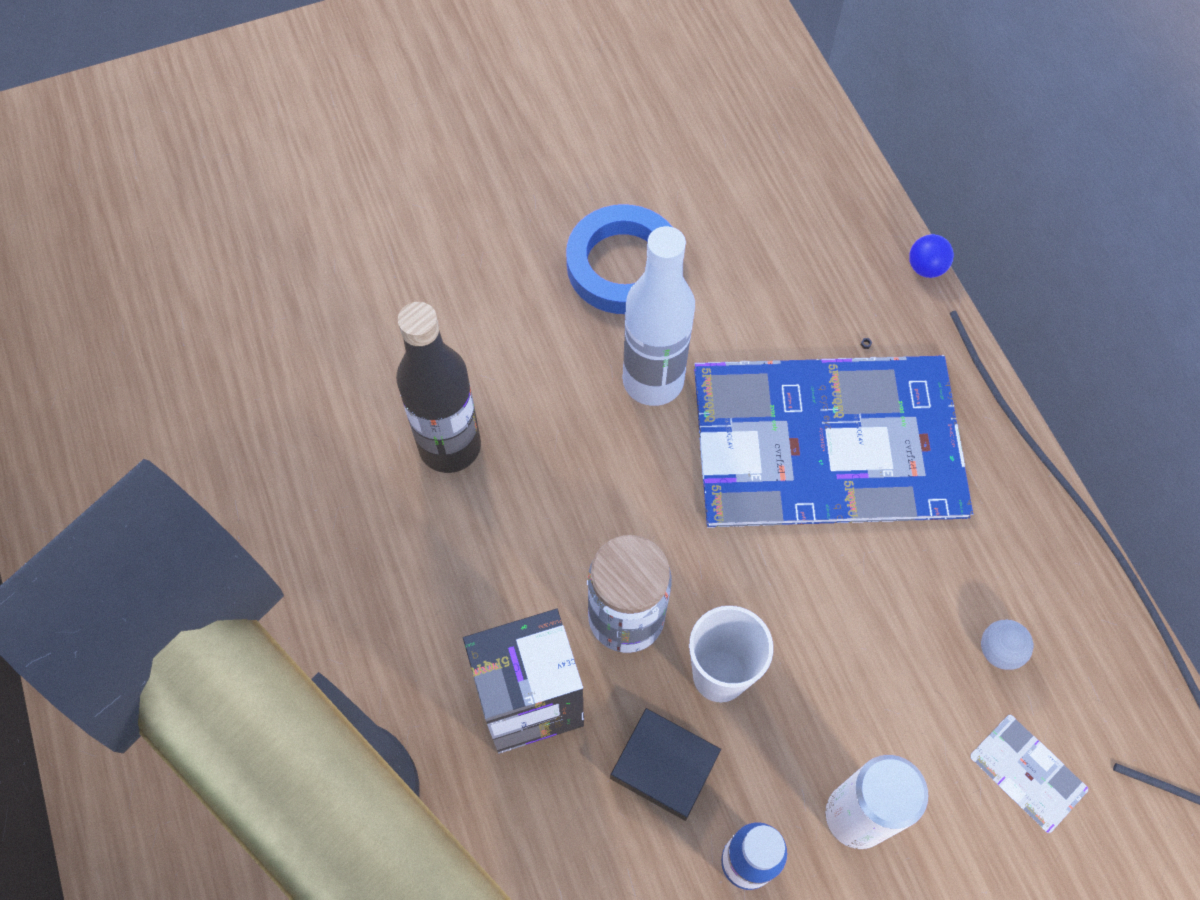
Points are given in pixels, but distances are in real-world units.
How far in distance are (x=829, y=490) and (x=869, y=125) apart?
34.58 inches

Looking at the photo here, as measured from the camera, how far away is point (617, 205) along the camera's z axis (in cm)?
122.6

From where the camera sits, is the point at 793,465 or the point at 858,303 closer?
the point at 793,465

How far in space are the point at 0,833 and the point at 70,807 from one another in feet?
0.34

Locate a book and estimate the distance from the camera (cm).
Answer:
[829,442], 113.1 cm

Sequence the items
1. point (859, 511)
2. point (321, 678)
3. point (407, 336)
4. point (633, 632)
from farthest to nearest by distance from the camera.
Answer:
point (859, 511) > point (633, 632) > point (407, 336) > point (321, 678)

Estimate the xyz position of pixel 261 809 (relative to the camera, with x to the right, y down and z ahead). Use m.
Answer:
(-0.134, 0.142, 0.474)

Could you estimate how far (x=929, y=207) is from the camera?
5.584ft

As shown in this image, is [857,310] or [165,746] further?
[857,310]

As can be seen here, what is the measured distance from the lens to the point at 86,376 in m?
1.17

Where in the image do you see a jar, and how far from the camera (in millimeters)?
(628, 593), 948 millimeters

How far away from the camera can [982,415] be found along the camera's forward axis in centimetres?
115.5

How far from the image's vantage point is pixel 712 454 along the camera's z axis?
1125mm

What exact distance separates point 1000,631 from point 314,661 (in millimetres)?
594

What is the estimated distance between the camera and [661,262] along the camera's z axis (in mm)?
961

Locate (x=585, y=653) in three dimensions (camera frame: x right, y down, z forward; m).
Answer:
(-0.013, 0.179, 1.056)

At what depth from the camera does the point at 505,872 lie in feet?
3.21

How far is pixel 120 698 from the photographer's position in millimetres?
469

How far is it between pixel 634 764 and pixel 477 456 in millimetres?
324
